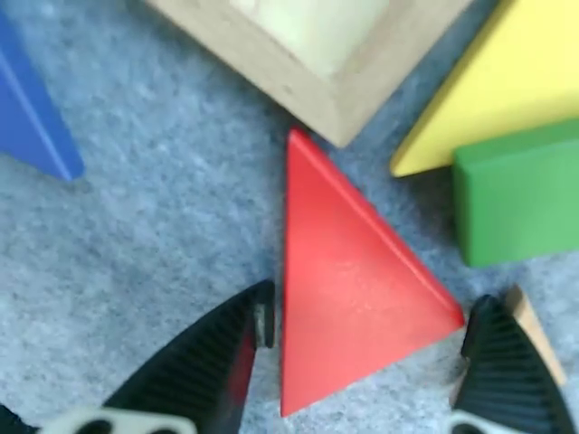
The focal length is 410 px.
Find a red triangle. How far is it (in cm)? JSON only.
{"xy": [365, 305], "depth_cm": 10.8}
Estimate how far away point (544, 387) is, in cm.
8.1
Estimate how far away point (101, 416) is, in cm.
7.0
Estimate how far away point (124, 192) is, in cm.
10.5
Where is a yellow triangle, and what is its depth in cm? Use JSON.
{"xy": [513, 81], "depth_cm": 8.1}
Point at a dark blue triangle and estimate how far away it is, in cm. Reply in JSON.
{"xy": [34, 136], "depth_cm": 9.0}
